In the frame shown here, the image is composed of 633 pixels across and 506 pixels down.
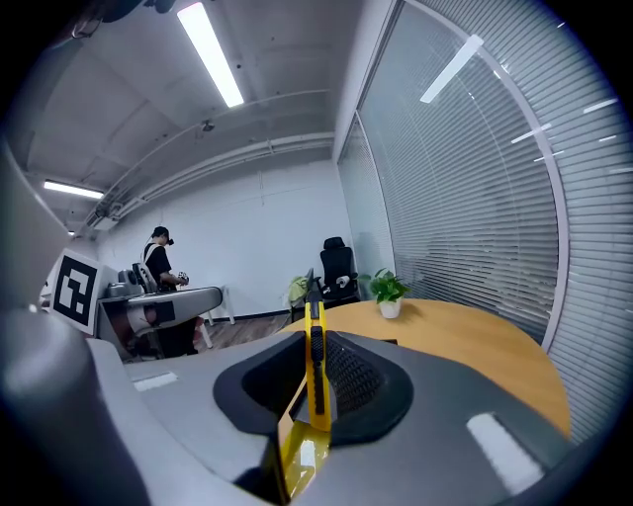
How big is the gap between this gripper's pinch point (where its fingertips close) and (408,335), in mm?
536

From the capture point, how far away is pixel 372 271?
1704 millimetres

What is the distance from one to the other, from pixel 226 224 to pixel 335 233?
6.346 feet

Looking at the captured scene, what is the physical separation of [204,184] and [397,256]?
11.082ft

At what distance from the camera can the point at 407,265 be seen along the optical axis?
1002 millimetres

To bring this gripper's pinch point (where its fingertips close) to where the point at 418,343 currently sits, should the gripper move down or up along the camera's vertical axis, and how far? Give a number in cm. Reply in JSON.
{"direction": "down", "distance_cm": 24.1}

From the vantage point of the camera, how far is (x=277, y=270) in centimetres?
246.5

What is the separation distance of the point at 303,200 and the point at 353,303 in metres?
2.033

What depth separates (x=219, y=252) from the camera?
2.410 metres

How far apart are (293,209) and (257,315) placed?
6.523 ft

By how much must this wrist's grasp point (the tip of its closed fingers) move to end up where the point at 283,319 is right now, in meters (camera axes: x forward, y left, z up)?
(2.212, 0.547, -1.034)

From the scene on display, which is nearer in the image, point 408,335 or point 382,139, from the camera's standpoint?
point 408,335

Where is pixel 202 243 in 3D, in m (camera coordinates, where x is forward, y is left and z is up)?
(2.387, 2.135, 0.191)

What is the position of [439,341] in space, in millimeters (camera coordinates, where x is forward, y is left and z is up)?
(363, -398, -285)

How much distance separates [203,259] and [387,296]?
3026 mm

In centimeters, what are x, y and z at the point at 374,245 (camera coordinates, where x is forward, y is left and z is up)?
(153.2, -61.0, 8.8)

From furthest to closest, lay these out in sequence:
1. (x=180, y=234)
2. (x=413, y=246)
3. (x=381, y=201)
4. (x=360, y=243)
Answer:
1. (x=180, y=234)
2. (x=360, y=243)
3. (x=381, y=201)
4. (x=413, y=246)

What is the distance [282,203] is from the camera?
2.416 metres

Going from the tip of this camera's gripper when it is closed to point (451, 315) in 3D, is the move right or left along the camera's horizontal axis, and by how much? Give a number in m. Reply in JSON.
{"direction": "right", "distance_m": 0.557}

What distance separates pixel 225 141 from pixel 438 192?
126.74 inches

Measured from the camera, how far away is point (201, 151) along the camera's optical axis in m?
2.089

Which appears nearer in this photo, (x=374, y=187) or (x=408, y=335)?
(x=408, y=335)

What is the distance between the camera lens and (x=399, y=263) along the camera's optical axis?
1.112 m

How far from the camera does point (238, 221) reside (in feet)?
7.886

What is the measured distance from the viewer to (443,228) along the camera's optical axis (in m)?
0.628

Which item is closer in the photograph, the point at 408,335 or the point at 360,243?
the point at 408,335

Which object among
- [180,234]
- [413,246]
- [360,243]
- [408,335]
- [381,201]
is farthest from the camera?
[180,234]
